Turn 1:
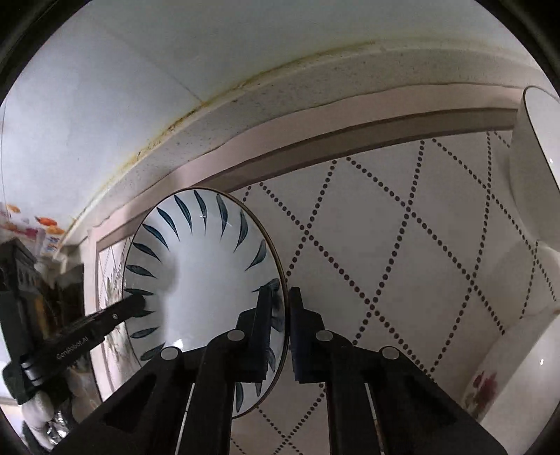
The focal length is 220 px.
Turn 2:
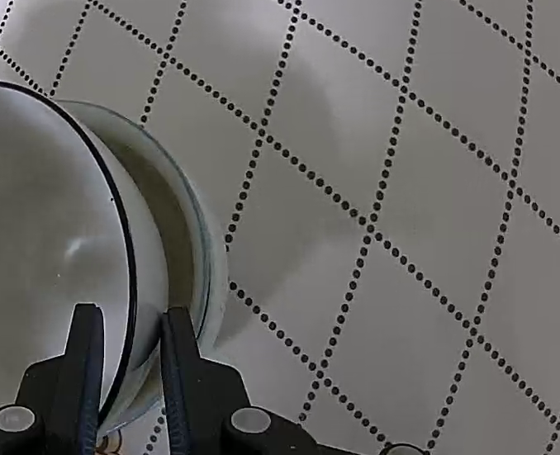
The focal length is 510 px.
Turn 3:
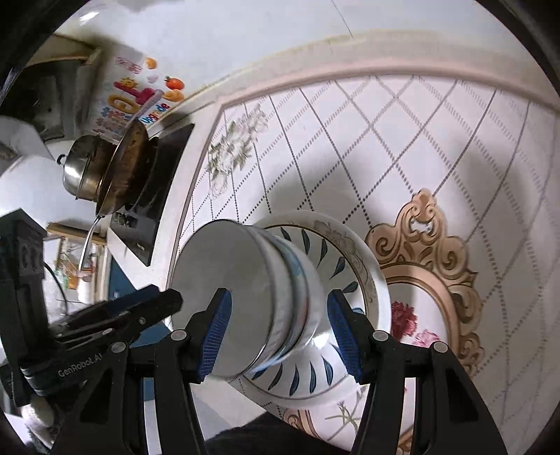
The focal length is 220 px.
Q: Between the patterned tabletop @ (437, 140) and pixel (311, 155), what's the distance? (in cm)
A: roughly 16cm
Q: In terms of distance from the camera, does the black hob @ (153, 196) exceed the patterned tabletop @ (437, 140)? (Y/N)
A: Y
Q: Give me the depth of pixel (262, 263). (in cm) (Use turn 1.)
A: roughly 14cm
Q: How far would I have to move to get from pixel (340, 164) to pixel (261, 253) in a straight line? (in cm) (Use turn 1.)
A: roughly 8cm
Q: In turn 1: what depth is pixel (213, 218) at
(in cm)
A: roughly 16cm
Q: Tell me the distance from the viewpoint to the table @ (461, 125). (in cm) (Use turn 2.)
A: roughly 21cm
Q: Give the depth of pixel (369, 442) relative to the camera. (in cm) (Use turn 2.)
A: roughly 20cm
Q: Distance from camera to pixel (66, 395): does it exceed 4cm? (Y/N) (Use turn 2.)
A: Y
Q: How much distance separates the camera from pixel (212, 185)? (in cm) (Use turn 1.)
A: roughly 19cm
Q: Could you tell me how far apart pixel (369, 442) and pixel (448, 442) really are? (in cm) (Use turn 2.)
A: roughly 3cm
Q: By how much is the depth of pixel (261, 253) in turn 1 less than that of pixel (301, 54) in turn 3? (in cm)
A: 13cm
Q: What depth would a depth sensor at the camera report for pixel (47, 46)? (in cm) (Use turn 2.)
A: roughly 24cm
